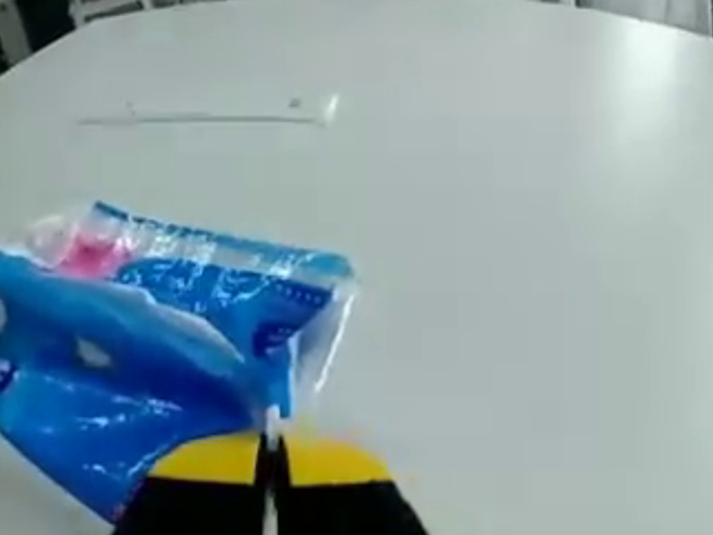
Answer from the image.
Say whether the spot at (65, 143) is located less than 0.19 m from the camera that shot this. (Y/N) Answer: N.
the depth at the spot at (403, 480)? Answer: About 0.191 m.
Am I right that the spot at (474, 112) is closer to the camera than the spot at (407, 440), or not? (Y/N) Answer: N.
